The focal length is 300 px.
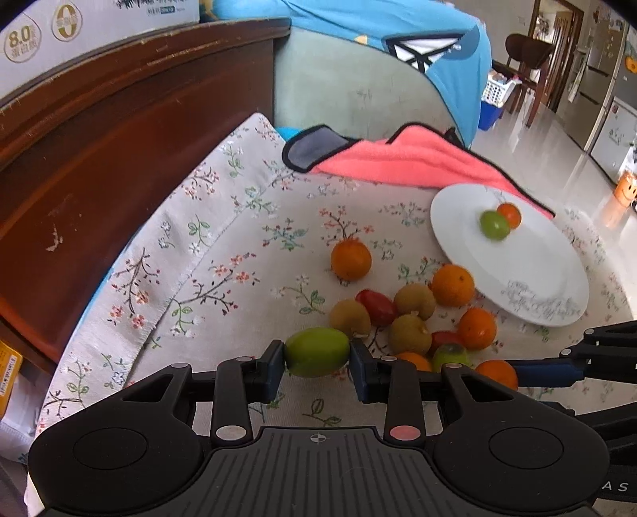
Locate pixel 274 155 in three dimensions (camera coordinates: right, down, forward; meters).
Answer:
(-0.056, -0.148, 0.344)

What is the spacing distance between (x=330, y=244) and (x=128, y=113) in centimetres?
19.7

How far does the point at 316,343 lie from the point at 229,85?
0.30 m

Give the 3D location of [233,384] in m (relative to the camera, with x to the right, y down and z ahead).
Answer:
(-0.026, 0.033, 0.084)

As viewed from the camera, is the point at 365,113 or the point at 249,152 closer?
the point at 249,152

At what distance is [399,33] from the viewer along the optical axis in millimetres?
286

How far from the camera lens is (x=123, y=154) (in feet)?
0.57

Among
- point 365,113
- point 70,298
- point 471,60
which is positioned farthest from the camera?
point 365,113

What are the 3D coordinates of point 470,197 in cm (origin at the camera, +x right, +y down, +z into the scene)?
(17.7, -9.2, 30.9)

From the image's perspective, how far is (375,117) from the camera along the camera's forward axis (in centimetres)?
39.3

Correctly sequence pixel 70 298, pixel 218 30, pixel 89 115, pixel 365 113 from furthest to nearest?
1. pixel 365 113
2. pixel 218 30
3. pixel 70 298
4. pixel 89 115

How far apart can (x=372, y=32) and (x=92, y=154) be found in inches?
14.30

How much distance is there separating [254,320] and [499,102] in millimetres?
1795

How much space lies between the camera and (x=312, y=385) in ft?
0.57

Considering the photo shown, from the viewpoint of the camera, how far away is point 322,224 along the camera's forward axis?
268 millimetres

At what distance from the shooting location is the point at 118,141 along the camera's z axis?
16.3cm

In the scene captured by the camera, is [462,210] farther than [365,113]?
No

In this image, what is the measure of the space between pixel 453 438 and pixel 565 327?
0.26 meters

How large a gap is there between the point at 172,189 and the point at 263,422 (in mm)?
212

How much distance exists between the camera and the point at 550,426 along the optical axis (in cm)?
4.9

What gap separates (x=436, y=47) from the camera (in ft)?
0.93

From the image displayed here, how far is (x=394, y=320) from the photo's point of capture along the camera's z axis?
18.7 centimetres

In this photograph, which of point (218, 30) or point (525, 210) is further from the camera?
point (525, 210)
